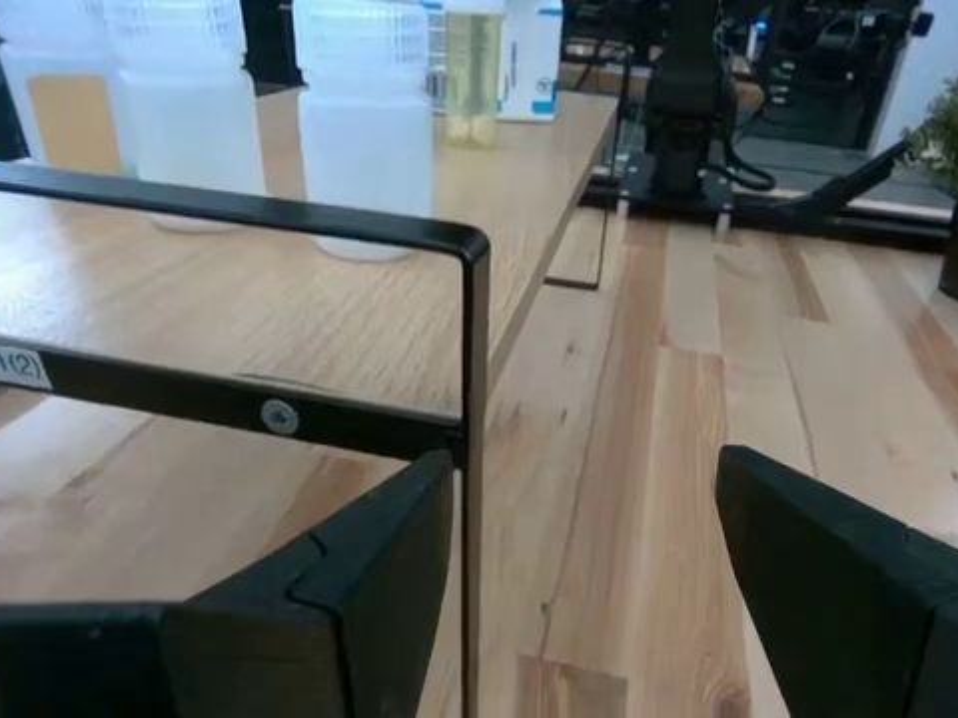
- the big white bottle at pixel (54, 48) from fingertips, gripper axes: 14.4 cm left / 7.8 cm up / 10.4 cm forward
